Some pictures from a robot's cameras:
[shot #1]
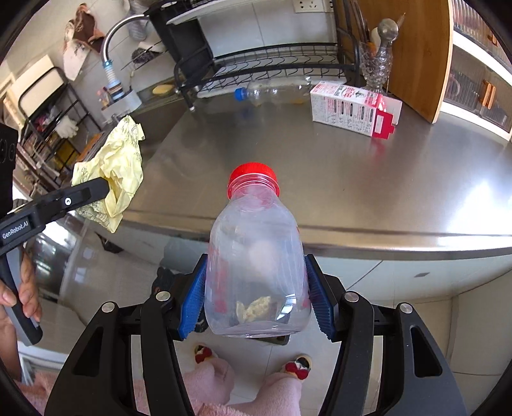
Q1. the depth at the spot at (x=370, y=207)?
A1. 20.5 cm

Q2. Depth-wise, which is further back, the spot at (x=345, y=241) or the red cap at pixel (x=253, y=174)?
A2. the spot at (x=345, y=241)

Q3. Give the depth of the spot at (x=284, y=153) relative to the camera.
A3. 28.2 cm

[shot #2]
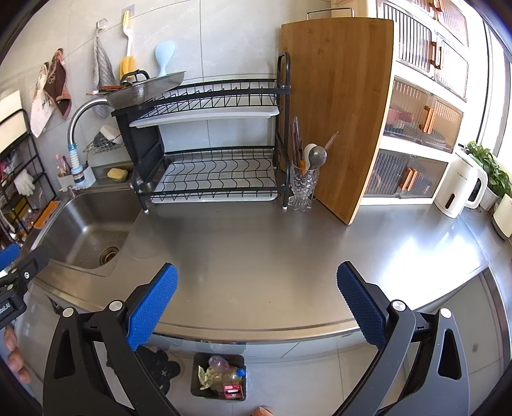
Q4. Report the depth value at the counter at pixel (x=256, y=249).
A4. 43.3 cm

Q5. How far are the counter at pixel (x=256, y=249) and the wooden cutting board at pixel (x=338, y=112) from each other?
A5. 36.3 cm

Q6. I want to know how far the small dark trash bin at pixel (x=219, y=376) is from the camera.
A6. 55.2 cm

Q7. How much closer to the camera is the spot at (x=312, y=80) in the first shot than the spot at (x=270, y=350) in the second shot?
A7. 17.7 cm

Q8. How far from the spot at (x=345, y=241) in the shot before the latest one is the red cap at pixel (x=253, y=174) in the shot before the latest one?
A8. 12.4 cm

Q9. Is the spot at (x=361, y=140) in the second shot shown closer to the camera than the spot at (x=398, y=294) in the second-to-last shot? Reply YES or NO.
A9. YES

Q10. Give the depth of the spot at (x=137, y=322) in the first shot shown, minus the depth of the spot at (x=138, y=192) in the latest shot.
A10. -41.3 cm

